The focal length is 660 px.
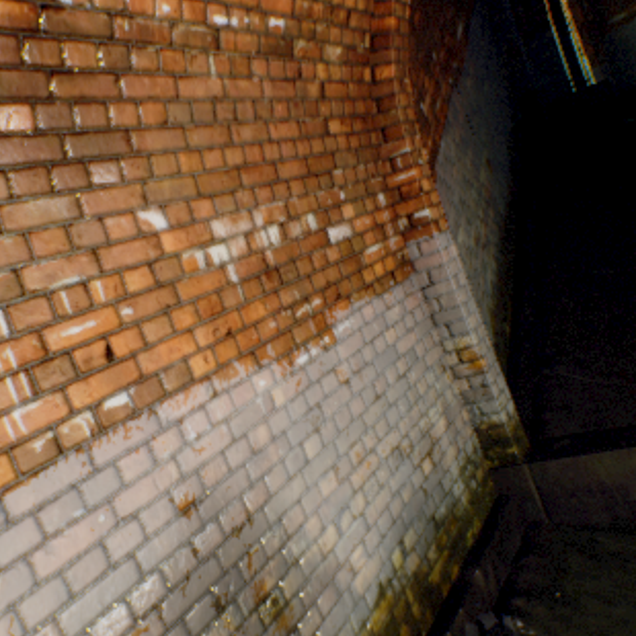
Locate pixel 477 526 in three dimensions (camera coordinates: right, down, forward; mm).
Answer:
(945, 1274, 4031)

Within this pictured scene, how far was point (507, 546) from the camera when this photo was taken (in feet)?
13.3

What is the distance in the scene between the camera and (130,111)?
7.59ft

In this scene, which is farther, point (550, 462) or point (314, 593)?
point (550, 462)

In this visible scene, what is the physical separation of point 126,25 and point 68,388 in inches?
50.4

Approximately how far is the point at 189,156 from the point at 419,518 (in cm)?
218

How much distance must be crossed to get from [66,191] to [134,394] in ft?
2.25

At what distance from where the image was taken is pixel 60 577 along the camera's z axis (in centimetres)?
172

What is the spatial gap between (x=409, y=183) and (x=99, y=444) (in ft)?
9.23

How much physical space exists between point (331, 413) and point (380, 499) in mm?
527

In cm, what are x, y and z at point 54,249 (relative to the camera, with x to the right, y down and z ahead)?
(-82, -21, 196)

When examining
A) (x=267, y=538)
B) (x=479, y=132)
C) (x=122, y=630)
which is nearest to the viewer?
(x=122, y=630)

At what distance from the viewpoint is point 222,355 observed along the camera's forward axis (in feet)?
8.30

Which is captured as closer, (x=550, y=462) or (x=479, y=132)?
(x=550, y=462)

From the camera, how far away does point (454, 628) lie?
3.23m

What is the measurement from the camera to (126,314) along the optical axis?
85.1 inches

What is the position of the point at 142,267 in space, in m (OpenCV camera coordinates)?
(-0.63, -0.17, 2.27)

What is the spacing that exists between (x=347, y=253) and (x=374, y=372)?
66cm

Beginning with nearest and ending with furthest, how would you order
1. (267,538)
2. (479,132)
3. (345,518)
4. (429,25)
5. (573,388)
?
(267,538) → (345,518) → (573,388) → (429,25) → (479,132)

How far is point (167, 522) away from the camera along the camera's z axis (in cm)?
208

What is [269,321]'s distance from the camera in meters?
2.85

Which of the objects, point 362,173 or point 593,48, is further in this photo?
point 593,48

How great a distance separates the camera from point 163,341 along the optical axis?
89.7 inches
